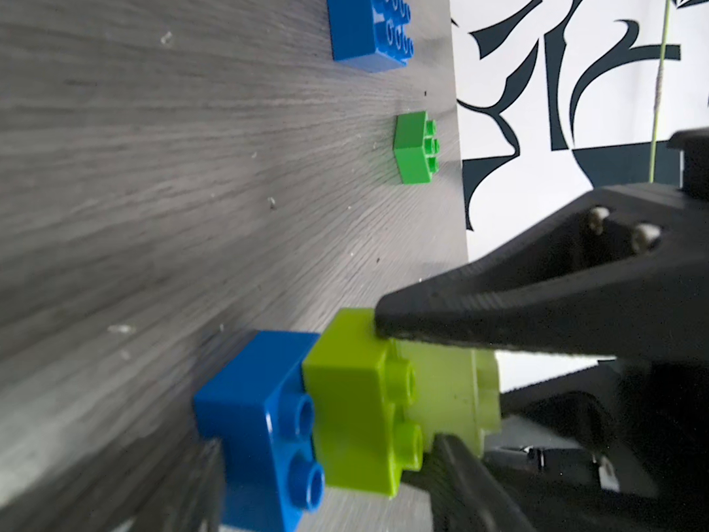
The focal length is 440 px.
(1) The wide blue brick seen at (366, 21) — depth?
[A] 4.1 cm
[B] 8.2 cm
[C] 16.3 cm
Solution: [C] 16.3 cm
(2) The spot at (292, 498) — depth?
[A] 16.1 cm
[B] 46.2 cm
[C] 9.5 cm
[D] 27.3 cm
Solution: [C] 9.5 cm
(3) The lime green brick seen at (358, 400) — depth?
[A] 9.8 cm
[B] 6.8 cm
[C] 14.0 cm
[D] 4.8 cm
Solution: [A] 9.8 cm
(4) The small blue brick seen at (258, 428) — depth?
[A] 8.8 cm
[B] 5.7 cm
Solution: [A] 8.8 cm
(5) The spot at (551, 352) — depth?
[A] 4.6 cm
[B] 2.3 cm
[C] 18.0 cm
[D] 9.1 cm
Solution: [D] 9.1 cm
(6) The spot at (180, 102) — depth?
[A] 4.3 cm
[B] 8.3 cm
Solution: [B] 8.3 cm
